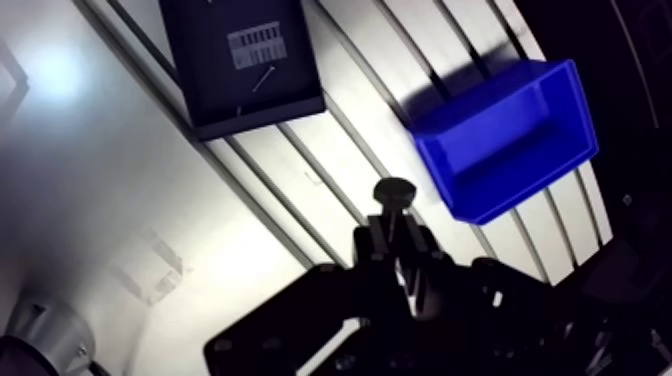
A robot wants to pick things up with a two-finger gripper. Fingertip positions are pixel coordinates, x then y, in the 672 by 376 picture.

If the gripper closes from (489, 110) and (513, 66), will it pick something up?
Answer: No

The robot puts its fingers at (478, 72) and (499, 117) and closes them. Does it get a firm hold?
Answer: Yes

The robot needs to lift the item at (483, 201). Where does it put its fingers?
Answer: [[491, 64], [510, 111]]

